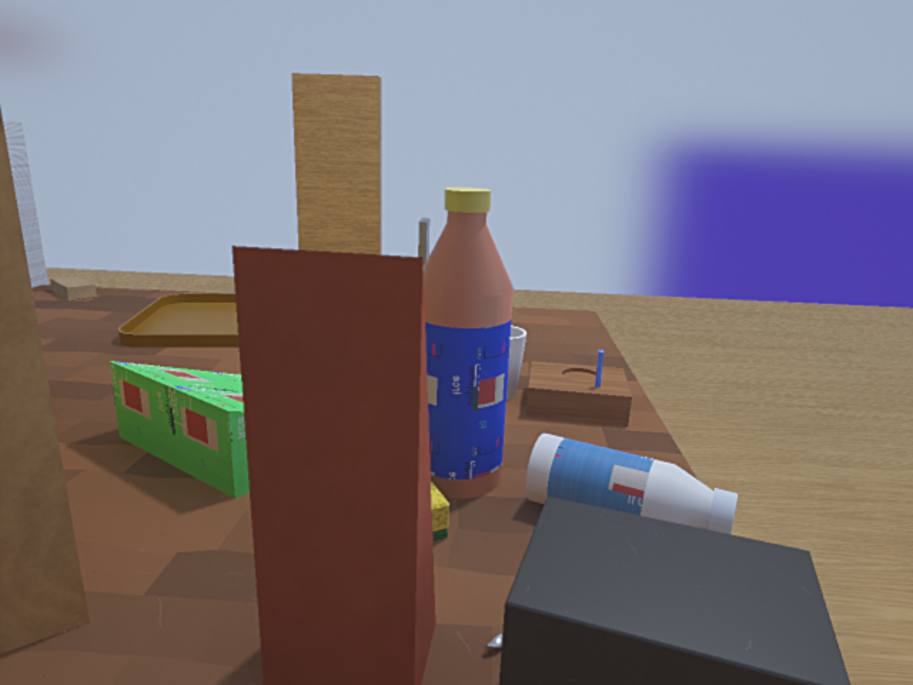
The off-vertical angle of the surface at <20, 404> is 0°.
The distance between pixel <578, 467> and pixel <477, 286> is 133 mm.
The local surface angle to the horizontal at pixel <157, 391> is 89°.
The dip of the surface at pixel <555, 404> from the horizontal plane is 90°.
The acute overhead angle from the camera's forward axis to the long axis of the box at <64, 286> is 47°.
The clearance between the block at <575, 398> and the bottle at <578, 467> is 111 mm.
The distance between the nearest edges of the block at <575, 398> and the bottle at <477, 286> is 91 mm.
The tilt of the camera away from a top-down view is 72°.
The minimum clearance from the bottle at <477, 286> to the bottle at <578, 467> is 28 mm.
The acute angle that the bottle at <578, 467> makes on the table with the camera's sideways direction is 27°.
